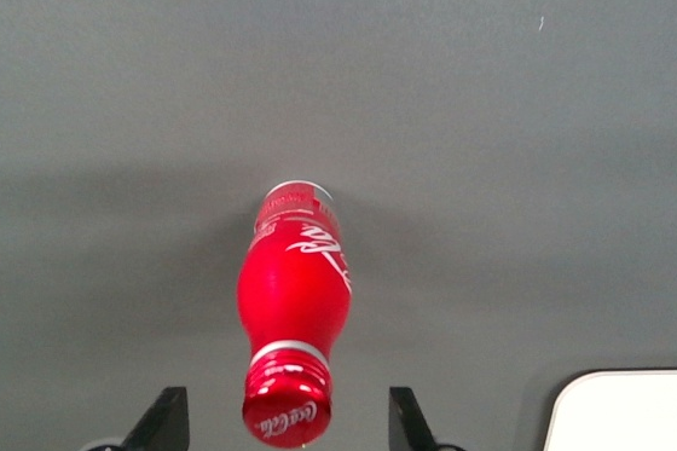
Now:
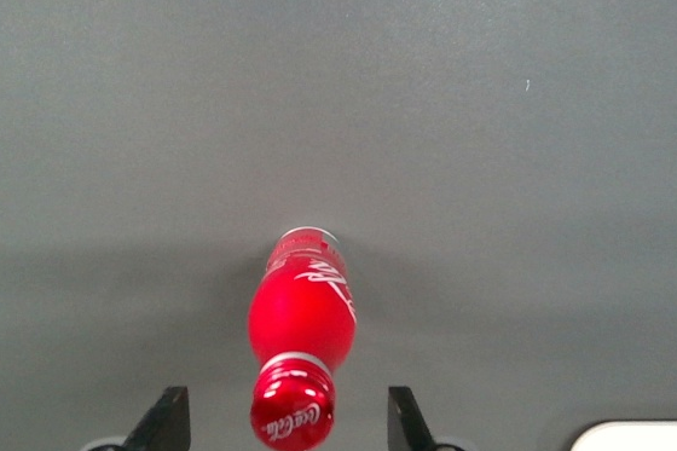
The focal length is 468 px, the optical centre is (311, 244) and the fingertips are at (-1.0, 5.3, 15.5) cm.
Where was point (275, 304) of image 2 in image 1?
[265, 280]
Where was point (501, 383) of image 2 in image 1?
[493, 337]
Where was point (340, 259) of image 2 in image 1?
[333, 218]
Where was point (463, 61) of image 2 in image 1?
out of view
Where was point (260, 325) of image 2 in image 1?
[250, 305]
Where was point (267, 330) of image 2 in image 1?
[258, 312]
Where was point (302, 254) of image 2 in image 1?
[293, 217]
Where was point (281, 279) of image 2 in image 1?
[271, 250]
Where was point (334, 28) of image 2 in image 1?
out of view
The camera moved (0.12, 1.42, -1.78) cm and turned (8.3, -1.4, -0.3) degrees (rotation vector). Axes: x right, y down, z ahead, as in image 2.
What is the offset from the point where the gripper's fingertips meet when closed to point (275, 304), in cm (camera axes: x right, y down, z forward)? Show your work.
Same point in image 1: (265, 280)
Lens distortion: small
With the camera's turn undone = (265, 280) rotated by (-8.3, 1.4, 0.3) degrees = (275, 349)
Disparity in y = 349 - 304 = 45 px
Pixels from centre = 349 - 244 = 105 px
Depth = (focal length × move down - pixels from centre × move ahead) / disparity = (468 × 1.42 - 105 × (-1.78)) / 45 = (664.56 - (-186.9)) / 45 = 851.46 / 45 = 18.9 cm
Right of the camera = (x - centre x) × depth / focal length = (275 - 311) × 18.9 / 468 = -1.5 cm
Down from the camera = (y - centre y) × depth / focal length = (304 - 244) × 18.9 / 468 = 2.4 cm
From the fingertips = (right, down, depth) - fingertips = (-1.5, 2.4, 18.9) - (-1.0, 5.3, 15.5) = (-0.5, -2.9, 3.4) cm
Between the fingers? no
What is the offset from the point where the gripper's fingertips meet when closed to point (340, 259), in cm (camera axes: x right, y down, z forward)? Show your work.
Same point in image 1: (333, 218)
Lens distortion: small
With the camera's turn undone = (333, 218) rotated by (-8.3, 1.4, 0.3) degrees = (345, 286)
Disparity in y = 286 - 259 = 27 px
Pixels from centre = 286 - 244 = 42 px
Depth = (focal length × move down - pixels from centre × move ahead) / disparity = (468 × 1.42 - 42 × (-1.78)) / 27 = (664.56 - (-74.76)) / 27 = 739.32 / 27 = 27.4 cm
Right of the camera = (x - centre x) × depth / focal length = (340 - 311) × 27.4 / 468 = 1.7 cm
Down from the camera = (y - centre y) × depth / focal length = (259 - 244) × 27.4 / 468 = 0.9 cm
From the fingertips = (right, down, depth) - fingertips = (1.7, 0.9, 27.4) - (-1.0, 5.3, 15.5) = (2.7, -4.4, 11.9) cm
Between the fingers? no
